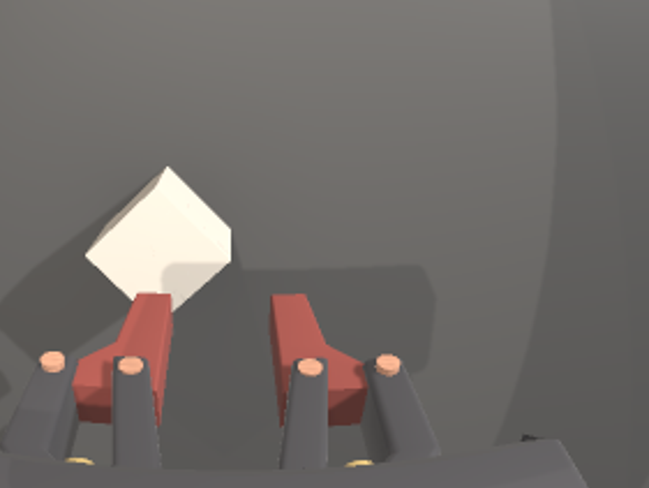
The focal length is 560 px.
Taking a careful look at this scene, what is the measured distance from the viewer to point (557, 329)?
0.197 m

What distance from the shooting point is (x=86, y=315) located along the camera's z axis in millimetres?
165

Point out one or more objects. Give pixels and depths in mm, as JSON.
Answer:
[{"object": "block", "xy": [162, 241], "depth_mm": 134}]

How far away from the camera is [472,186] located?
172mm

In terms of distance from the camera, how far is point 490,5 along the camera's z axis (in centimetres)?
15.5

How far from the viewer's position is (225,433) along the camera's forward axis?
0.187 metres

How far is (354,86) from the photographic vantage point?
0.510 ft

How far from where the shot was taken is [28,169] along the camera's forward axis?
5.79 inches
